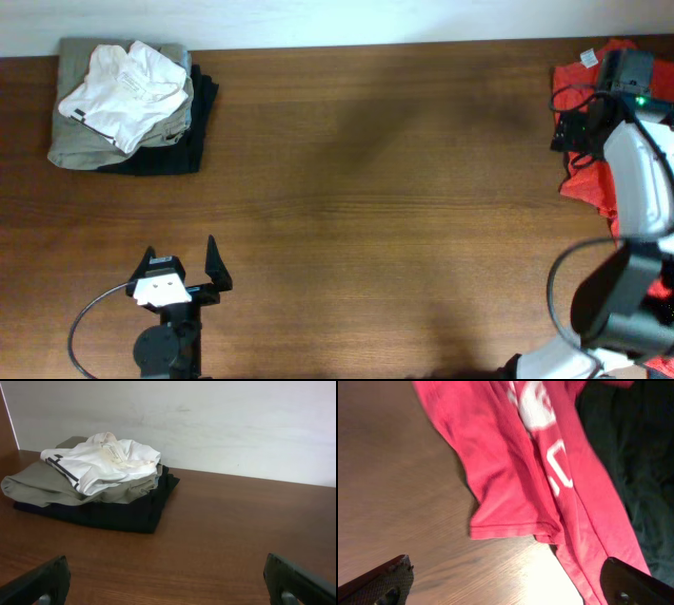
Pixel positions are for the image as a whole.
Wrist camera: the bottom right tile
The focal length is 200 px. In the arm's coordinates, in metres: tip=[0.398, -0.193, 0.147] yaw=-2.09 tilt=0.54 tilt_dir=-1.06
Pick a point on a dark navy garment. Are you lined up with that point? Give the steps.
Dark navy garment: at (645, 462)
Spot straight below the gripper: (469, 525)
Error right in the image ≈ 0.262 m
Error up in the image ≈ 0.088 m
Image right, in the arm's axes = (cos(yaw), sin(yaw)) = (cos(-2.09), sin(-2.09)) = (-0.496, -0.868)
Image up, in the arm's axes = (-sin(yaw), cos(yaw)) = (0.868, -0.496)
Move = error right × image right + error up × image up = 0.262 × (-0.496, -0.868) + 0.088 × (0.868, -0.496) = (-0.054, -0.271) m
New position = tip + move = (0.398, -0.193) + (-0.054, -0.271) = (0.344, -0.464) m
Length of the move = √((-0.054)² + (-0.271)²) = 0.276 m
Lined up (within 0.02 m)? 0.276 ≥ 0.02, so no
